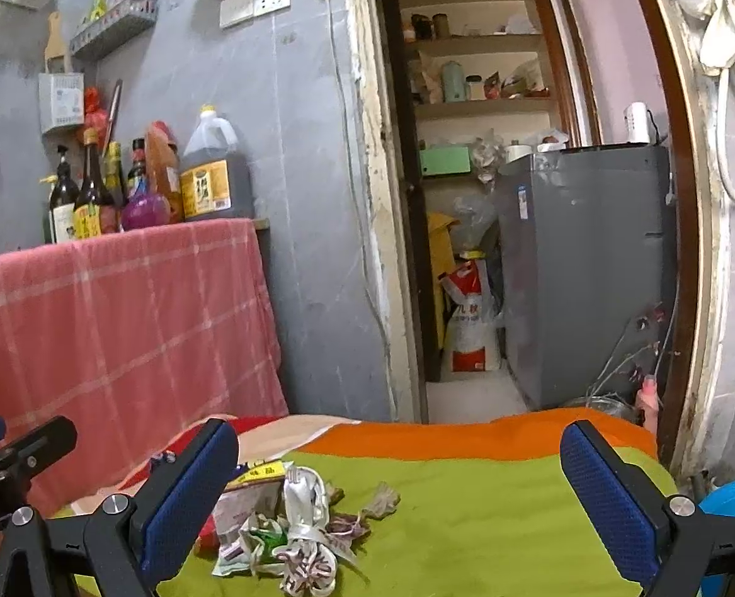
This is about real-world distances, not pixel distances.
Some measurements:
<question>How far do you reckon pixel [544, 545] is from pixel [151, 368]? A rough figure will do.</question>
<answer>Approximately 17 inches.</answer>
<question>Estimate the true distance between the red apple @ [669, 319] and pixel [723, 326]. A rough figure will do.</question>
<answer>I can't answer that: there isn't a red apple in the photo.</answer>
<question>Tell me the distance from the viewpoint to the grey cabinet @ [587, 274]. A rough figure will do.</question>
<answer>Approximately 39 inches.</answer>
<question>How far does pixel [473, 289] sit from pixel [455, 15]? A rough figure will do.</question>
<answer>Approximately 61 inches.</answer>
